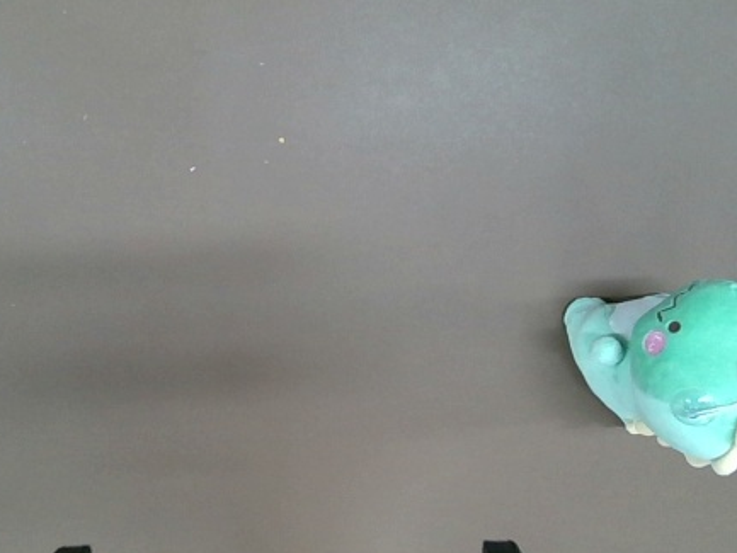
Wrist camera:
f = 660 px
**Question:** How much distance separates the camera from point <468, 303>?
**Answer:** approximately 59.4 cm

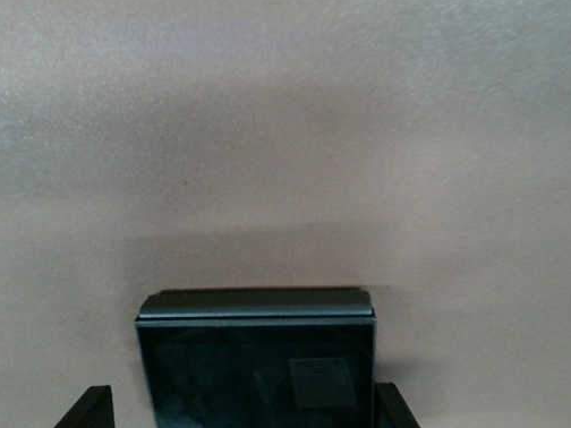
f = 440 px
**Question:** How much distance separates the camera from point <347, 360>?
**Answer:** approximately 12.8 cm

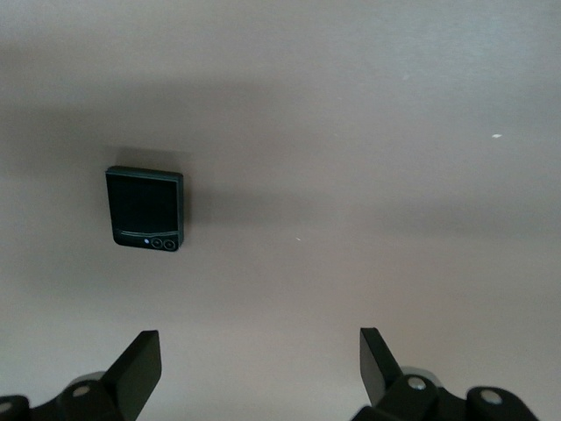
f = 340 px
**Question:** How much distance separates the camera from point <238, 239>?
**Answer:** approximately 35.8 cm

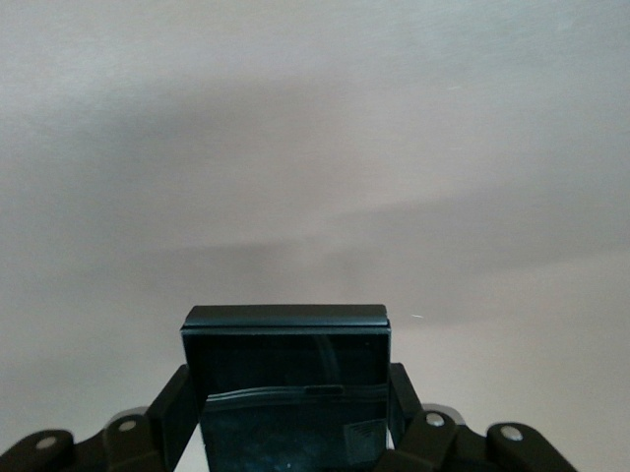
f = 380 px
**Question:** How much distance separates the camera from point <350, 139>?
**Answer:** approximately 20.7 cm

